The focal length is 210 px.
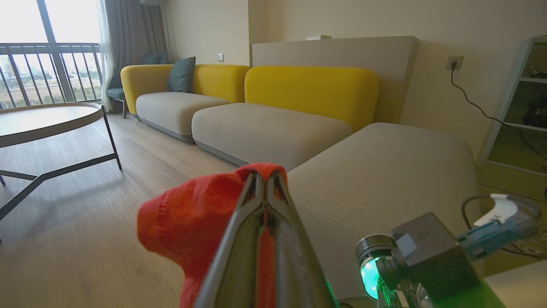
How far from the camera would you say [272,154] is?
115.2cm

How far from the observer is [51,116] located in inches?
38.47

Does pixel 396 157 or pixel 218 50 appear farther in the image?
pixel 218 50

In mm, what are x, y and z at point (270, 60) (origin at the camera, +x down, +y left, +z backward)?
(-824, 8, -1985)

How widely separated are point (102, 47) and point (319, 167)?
3356 mm

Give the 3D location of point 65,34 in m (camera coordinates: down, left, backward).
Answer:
(-1.384, 2.510, -2.416)

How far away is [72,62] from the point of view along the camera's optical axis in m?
2.556

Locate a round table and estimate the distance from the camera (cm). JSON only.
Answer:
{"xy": [42, 120], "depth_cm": 93.4}

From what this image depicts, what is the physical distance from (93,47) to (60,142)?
5.199 ft

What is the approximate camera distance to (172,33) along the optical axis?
2984 millimetres

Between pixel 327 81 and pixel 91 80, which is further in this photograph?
pixel 91 80

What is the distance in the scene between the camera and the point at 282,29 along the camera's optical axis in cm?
213.6

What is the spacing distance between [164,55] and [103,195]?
242.8cm

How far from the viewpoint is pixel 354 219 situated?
1.664 feet

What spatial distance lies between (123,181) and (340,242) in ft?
4.406

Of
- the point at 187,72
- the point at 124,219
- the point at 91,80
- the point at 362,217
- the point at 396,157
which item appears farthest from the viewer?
the point at 91,80

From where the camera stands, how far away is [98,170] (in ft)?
4.609

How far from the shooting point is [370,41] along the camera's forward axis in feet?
4.534
